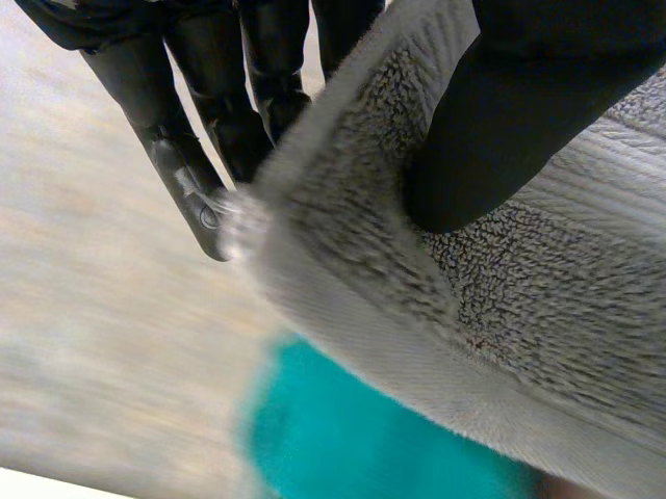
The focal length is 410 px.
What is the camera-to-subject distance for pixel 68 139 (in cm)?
48.3

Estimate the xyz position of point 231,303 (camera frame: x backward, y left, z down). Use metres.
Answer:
(-0.573, 0.143, 0.070)

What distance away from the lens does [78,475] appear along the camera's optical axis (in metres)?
0.522

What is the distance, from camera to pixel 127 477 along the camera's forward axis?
21.37 inches

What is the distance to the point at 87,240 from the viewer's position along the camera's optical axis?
503mm

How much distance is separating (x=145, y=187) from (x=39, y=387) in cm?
28.1

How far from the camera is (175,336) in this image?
551mm

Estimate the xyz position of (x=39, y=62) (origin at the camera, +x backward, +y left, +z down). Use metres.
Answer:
(-0.466, 0.339, -0.219)

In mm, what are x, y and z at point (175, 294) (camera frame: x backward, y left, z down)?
(-545, 212, 56)

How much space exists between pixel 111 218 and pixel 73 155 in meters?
0.085

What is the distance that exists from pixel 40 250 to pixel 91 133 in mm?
153

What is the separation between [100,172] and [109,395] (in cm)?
28.8

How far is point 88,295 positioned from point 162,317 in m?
0.092

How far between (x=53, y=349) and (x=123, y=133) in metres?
0.283

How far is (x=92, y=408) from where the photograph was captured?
0.523 metres

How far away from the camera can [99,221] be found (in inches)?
19.86

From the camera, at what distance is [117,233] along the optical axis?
513 millimetres

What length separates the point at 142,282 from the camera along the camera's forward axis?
529mm
